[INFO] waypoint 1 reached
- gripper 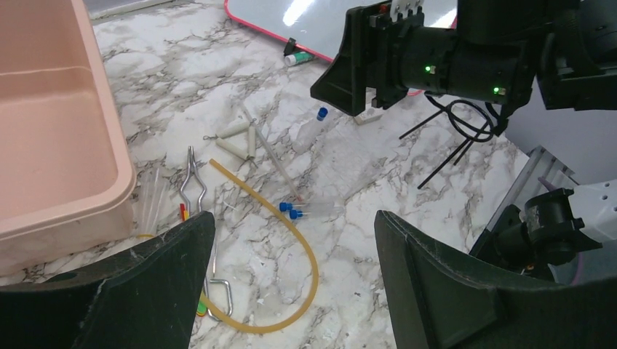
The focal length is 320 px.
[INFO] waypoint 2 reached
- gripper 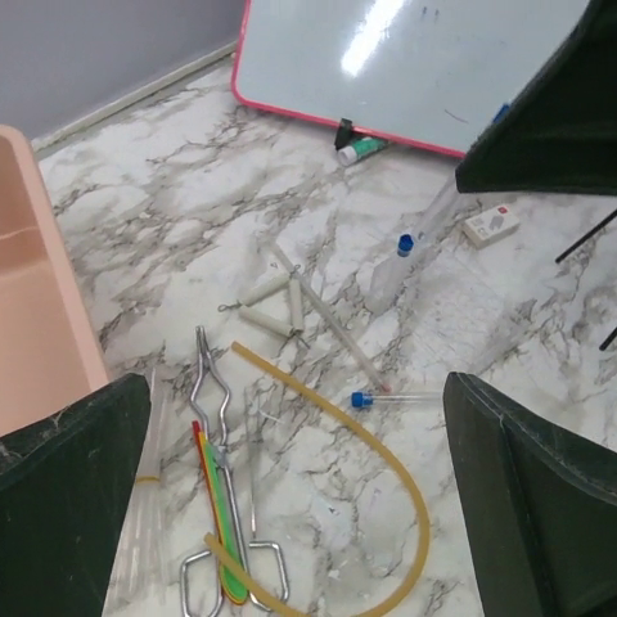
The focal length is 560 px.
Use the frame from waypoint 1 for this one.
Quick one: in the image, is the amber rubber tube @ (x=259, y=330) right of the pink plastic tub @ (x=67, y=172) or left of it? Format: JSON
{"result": "right"}
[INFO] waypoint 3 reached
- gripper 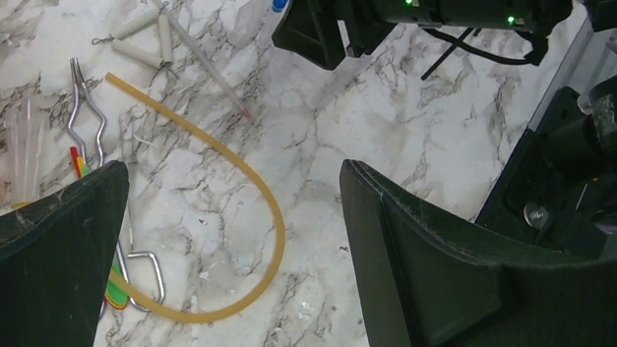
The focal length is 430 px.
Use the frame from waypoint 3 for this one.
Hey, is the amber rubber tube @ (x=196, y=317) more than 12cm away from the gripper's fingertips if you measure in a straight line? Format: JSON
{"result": true}
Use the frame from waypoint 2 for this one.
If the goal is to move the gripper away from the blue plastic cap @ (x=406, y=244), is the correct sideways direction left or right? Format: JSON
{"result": "left"}
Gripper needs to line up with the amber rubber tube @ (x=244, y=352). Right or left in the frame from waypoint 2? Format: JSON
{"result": "left"}
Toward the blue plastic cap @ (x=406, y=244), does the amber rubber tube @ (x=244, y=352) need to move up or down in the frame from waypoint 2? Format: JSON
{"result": "up"}
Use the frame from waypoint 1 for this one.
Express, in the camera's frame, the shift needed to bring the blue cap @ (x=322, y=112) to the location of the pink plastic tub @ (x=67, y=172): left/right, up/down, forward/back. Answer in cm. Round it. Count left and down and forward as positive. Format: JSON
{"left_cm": 33, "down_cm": 9, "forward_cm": -6}
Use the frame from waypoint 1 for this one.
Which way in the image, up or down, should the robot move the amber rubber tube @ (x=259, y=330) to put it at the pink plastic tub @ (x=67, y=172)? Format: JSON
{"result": "up"}
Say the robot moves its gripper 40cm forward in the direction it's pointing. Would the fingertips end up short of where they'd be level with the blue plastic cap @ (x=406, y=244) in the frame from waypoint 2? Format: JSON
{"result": false}
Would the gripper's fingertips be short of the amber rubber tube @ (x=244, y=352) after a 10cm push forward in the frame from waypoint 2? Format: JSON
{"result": true}
